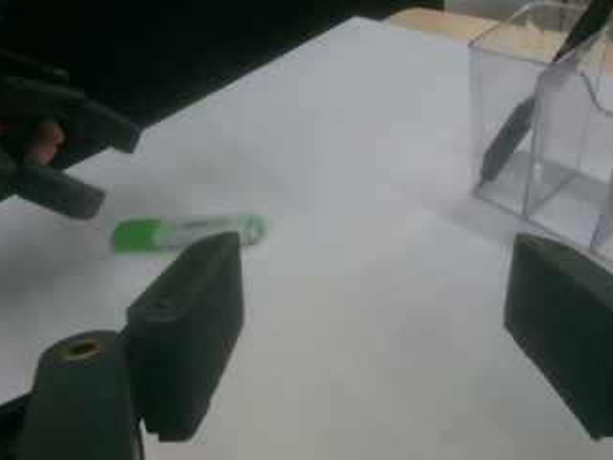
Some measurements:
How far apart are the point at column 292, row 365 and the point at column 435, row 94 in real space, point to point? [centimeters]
27.6 centimeters.
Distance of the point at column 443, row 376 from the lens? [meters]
0.198 meters.
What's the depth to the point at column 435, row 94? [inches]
14.7 inches.
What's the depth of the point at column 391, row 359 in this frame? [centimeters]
21.2 centimeters.
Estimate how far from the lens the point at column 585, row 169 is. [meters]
0.192 meters.
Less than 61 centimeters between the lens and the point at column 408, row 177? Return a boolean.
True
